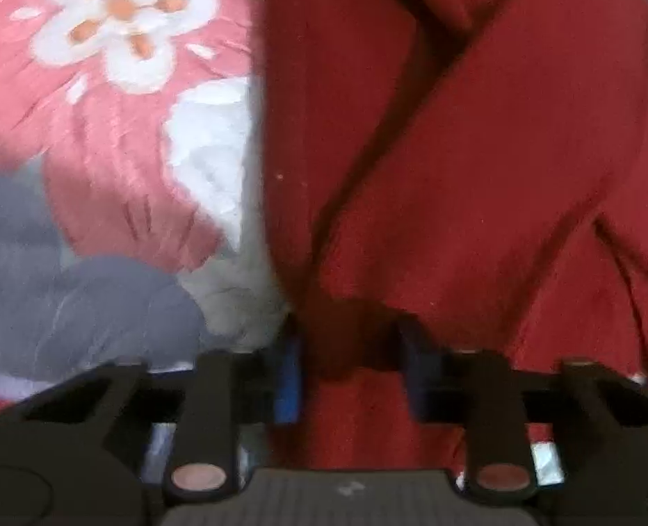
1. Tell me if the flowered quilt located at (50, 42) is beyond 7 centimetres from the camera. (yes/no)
yes
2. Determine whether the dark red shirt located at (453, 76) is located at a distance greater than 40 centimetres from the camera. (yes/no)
no
